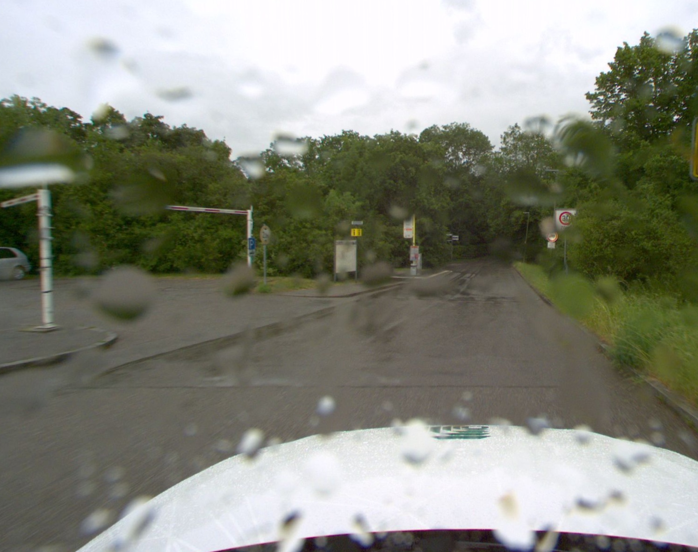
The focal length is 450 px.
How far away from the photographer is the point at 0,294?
51.6 feet

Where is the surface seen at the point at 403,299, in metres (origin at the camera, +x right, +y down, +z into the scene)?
(1.98, 0.79, 15.53)

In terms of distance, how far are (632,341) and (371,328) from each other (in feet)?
17.0

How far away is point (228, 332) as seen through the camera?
954cm

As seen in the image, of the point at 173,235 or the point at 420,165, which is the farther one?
the point at 420,165

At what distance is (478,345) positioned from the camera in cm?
733

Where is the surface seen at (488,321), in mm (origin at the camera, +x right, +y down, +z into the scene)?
(3242, 1036, 10042)

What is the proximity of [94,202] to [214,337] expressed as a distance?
1844 cm

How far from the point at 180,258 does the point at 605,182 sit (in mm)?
21536

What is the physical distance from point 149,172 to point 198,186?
12.6 ft

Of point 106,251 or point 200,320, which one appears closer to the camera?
point 200,320

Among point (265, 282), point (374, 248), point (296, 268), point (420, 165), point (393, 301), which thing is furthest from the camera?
point (420, 165)

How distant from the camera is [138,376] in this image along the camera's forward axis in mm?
6629

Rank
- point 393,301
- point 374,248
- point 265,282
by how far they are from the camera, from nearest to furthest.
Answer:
point 393,301 → point 265,282 → point 374,248

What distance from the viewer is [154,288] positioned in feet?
54.4

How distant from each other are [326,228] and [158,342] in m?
16.1

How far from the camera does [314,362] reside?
665cm

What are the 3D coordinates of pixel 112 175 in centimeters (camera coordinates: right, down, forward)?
(-1080, -479, 2423)

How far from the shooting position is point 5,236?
24704 mm

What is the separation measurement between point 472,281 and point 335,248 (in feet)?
25.3

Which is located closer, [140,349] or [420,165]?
[140,349]

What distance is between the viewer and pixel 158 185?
24140mm

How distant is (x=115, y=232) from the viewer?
23723mm
